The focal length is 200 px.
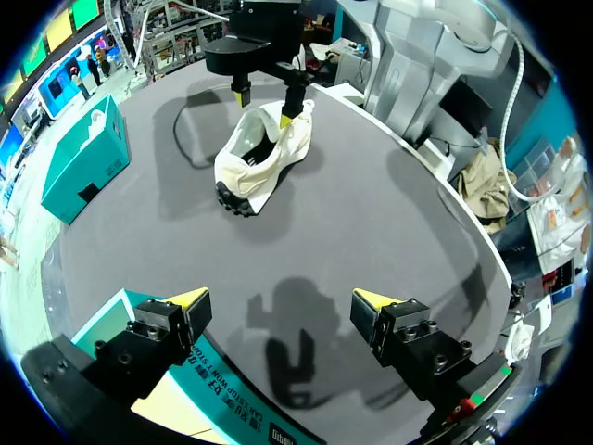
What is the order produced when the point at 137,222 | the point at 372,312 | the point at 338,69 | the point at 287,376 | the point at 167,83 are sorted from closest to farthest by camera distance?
the point at 372,312
the point at 287,376
the point at 137,222
the point at 167,83
the point at 338,69

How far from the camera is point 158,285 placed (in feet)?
0.89

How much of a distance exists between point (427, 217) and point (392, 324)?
0.40m

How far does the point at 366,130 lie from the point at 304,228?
0.34 meters

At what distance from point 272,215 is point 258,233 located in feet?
0.13

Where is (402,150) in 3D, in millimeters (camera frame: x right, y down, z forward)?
(301, -192, 440)

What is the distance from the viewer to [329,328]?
26.4cm

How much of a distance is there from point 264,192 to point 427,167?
0.44 metres

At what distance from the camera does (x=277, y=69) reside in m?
0.18

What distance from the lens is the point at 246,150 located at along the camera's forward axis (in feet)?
0.99

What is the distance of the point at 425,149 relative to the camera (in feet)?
2.57

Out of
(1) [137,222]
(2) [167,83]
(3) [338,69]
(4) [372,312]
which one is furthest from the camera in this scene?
(3) [338,69]

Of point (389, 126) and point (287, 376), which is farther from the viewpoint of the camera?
point (389, 126)

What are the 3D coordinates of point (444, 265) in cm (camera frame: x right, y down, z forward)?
(32.3, 9.1, 31.1)

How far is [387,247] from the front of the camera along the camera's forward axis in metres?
0.32

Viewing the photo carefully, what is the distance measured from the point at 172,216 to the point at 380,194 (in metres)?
0.41

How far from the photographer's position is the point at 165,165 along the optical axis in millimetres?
379

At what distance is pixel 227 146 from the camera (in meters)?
0.28

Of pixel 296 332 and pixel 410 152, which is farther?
pixel 410 152

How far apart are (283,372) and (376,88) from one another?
3.194 feet

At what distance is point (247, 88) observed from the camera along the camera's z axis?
0.845 feet

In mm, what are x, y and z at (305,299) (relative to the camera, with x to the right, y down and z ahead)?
(23, 118, 282)
